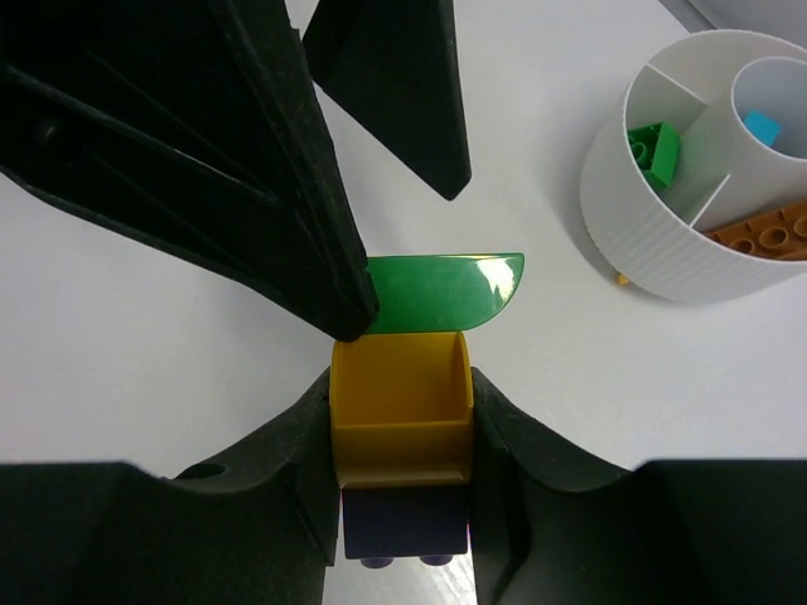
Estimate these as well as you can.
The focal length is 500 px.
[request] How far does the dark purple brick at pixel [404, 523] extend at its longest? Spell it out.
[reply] Thirty millimetres
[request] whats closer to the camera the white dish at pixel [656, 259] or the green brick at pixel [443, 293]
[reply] The green brick
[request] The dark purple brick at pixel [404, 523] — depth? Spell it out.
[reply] One hundred twenty-two millimetres
